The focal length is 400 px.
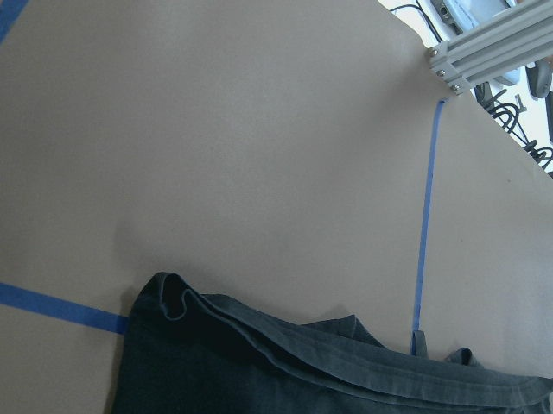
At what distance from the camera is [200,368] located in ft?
0.96

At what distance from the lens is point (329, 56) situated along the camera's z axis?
0.46 metres

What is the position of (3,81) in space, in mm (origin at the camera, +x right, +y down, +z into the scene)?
(-174, -82, 255)

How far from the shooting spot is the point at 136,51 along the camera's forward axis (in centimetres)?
31.3

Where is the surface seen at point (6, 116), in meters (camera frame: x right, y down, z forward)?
(-0.171, -0.059, 0.252)

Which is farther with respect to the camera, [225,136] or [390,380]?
[390,380]

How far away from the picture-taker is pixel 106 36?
30.1 centimetres

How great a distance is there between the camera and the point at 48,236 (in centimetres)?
25.5

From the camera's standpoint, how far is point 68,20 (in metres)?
0.29

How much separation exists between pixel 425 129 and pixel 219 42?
0.32m

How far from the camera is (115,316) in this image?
27.0 centimetres

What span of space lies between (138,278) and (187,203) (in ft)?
0.22

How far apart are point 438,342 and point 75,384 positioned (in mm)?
400

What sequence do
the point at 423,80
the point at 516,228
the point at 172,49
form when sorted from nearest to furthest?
the point at 172,49
the point at 423,80
the point at 516,228

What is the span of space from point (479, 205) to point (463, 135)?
10.9cm

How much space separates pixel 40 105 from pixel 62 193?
0.06m

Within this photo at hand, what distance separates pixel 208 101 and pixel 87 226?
14.6 centimetres

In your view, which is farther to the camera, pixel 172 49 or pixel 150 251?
pixel 172 49

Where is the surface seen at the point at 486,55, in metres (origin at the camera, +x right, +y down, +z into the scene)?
(0.268, -0.197, 0.513)

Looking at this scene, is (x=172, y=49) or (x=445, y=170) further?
(x=445, y=170)

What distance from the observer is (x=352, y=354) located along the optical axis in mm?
388

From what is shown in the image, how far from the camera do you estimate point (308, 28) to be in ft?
1.45

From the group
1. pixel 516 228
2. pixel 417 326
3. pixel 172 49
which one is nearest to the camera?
pixel 172 49
